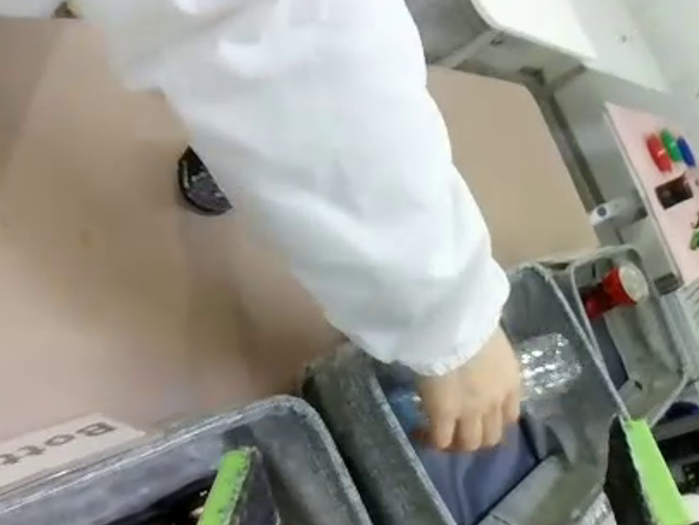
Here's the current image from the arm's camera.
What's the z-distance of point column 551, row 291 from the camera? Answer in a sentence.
It's 59.2 cm away.
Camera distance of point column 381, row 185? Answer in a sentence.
It's 28.7 cm away.
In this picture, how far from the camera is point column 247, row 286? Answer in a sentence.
That's 47.0 cm.
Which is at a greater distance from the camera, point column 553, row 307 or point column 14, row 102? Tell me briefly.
Point column 553, row 307, by depth.
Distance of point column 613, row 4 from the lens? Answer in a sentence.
The depth is 240.3 cm.
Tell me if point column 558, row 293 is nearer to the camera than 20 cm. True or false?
False.
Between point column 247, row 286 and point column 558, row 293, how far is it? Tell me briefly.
Around 30.6 cm, point to point.
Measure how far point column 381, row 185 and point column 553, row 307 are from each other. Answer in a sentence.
My estimate is 37.0 cm.
